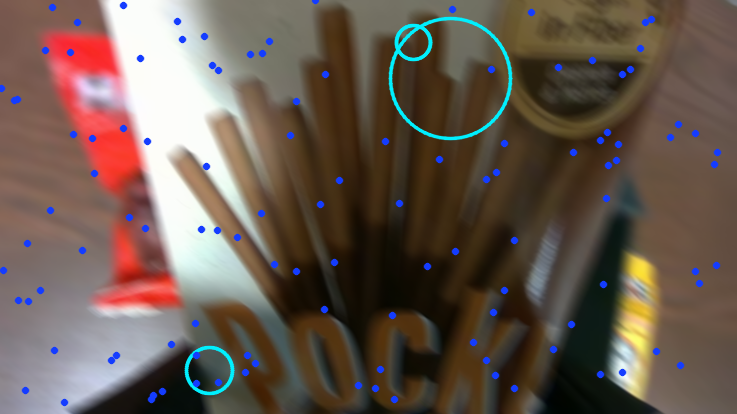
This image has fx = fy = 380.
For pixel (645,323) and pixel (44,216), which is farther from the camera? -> pixel (645,323)
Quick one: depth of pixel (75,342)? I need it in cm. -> 22.1
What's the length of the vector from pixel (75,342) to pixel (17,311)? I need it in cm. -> 3.5
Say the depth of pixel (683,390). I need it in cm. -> 35.9
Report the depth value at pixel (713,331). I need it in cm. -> 37.4
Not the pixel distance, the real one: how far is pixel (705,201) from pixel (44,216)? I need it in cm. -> 55.8
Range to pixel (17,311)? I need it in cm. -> 21.3
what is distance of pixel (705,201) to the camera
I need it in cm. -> 37.8
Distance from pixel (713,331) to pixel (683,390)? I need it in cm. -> 6.9
